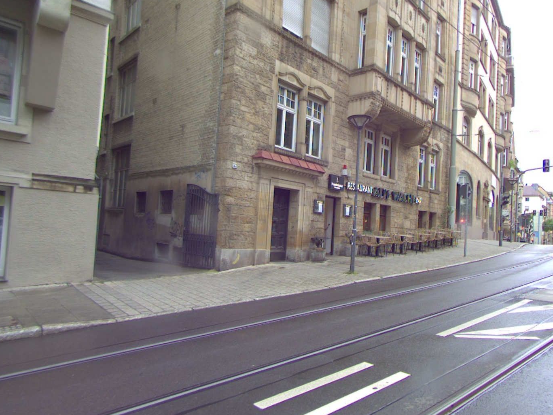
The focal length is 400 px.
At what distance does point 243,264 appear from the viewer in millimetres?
11175

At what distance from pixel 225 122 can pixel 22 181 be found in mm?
5019

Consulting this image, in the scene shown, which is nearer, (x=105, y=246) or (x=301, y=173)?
(x=301, y=173)

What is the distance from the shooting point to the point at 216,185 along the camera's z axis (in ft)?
36.1

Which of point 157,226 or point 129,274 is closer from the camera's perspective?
point 129,274

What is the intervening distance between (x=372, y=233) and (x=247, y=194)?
5.41m

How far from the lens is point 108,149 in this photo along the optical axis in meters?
17.6

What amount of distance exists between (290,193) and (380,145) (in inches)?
254

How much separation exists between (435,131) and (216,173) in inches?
576

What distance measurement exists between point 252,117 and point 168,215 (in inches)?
161

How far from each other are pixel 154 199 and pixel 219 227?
13.1 feet

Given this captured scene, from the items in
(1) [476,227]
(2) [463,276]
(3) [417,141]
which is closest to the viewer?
(2) [463,276]

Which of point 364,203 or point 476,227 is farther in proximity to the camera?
point 476,227

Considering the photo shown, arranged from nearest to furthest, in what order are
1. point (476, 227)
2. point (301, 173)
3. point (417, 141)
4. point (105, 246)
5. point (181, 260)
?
point (181, 260), point (301, 173), point (105, 246), point (417, 141), point (476, 227)

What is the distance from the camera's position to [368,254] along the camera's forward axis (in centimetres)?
1484

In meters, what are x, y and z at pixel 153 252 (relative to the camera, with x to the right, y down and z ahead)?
(-4.15, 1.47, 13.53)

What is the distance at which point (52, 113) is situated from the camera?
320 inches

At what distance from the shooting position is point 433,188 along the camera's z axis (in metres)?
21.0

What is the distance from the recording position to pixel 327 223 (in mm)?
15150

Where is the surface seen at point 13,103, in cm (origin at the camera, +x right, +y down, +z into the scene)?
(-514, -196, 791)

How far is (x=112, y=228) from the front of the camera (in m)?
16.3

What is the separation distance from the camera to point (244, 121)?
11289mm

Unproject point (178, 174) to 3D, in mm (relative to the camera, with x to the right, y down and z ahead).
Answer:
(-3061, -994, 12521)
